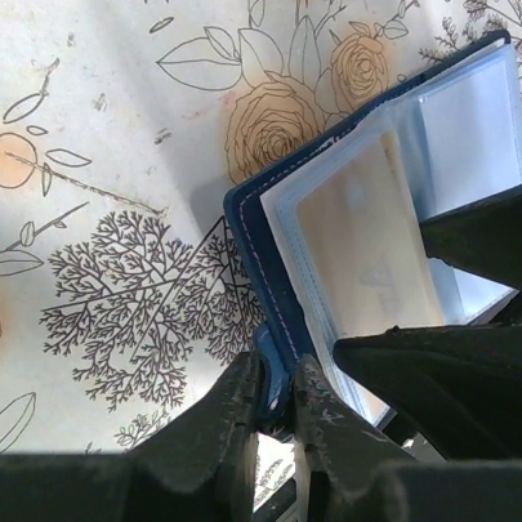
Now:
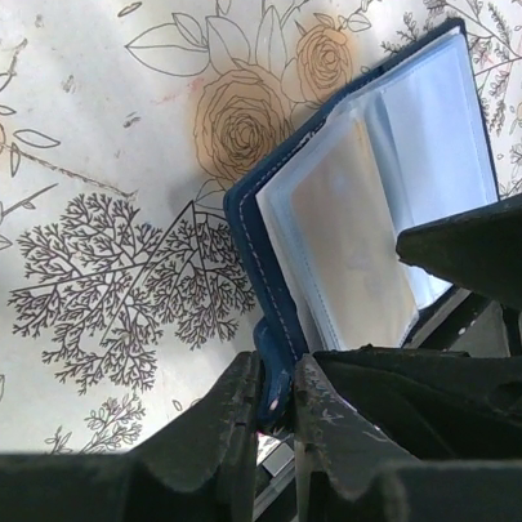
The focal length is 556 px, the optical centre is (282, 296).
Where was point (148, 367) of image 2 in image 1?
[178, 384]
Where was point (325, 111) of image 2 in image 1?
[356, 118]
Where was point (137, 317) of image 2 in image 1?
[167, 334]
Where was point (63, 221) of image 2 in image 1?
[94, 239]
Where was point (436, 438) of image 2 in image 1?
moved
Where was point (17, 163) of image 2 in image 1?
[49, 182]
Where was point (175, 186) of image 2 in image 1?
[206, 201]
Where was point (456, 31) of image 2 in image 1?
[504, 40]
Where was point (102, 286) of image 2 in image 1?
[132, 304]
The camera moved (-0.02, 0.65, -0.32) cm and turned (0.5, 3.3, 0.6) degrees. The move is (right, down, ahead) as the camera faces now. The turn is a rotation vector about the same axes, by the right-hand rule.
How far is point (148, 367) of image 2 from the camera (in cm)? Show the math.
Match in image 1: (178, 384)
Lens distortion: small
Without the rotation = (178, 384) rotated by (-0.5, -3.3, -0.6) degrees = (145, 391)
Disparity in y = 391 - 367 = 24 px
Pixels from centre = 391 - 296 = 95 px
Depth = (focal length * move down - pixels from centre * move ahead) / disparity = (556 * 0.65 - 95 * (-0.32)) / 24 = (361.4 - (-30.4)) / 24 = 391.8 / 24 = 16.3 cm
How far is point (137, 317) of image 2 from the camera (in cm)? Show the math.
Match in image 1: (167, 334)
Lens distortion: small
Without the rotation = (167, 334) rotated by (-0.5, -3.3, -0.6) degrees = (134, 341)
Disparity in y = 341 - 317 = 24 px
Pixels from centre = 341 - 296 = 45 px
Depth = (focal length * move down - pixels from centre * move ahead) / disparity = (556 * 0.65 - 45 * (-0.32)) / 24 = (361.4 - (-14.4)) / 24 = 375.8 / 24 = 15.7 cm
